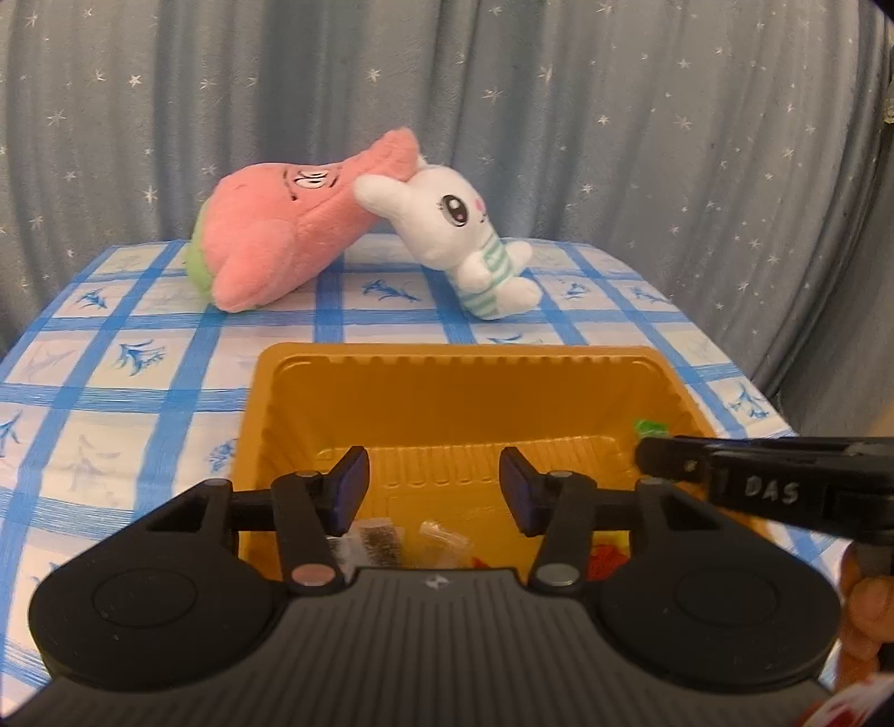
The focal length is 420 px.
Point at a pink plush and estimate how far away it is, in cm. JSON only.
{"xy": [271, 225], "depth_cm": 31.3}
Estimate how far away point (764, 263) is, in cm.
78.9
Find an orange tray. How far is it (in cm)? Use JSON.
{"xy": [436, 412], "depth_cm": 25.7}
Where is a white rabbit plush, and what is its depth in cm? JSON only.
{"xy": [436, 210], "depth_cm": 32.2}
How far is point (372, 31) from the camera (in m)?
0.385
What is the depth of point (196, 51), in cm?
37.3
